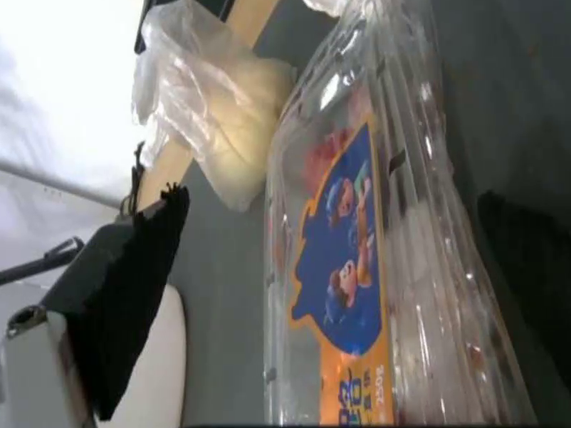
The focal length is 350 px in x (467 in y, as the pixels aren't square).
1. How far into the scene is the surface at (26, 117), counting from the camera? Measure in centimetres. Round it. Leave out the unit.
78
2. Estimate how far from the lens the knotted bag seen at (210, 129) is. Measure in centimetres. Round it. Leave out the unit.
22
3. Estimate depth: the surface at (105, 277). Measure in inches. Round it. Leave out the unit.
3
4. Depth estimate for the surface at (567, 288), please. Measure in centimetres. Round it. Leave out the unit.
8
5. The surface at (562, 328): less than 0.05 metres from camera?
No
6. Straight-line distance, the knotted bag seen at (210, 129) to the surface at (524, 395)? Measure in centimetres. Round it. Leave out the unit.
19
